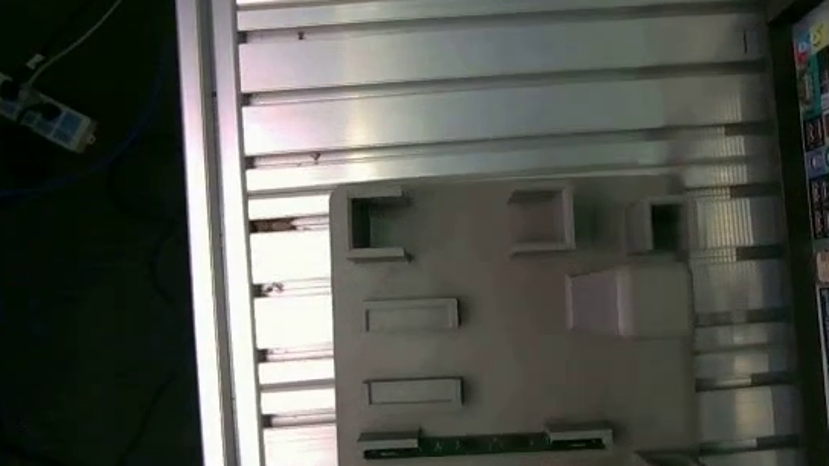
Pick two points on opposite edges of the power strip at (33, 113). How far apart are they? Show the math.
True size ~ 7.2 cm
Edges: (26, 127), (43, 95)
Size in the image = sqrt((43 - 26)**2 + (127 - 95)**2) = 36 px
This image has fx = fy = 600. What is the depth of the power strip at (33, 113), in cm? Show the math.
Depth = focal length * true size / size in the image = 600 * 7.2 / 36 = 120.0 cm
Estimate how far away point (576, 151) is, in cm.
37.7
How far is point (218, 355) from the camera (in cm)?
36.5
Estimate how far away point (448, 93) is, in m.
0.38
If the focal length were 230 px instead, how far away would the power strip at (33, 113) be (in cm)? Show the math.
Depth = focal length * true size / size in the image = 230 * 7.2 / 36 = 46.0 cm
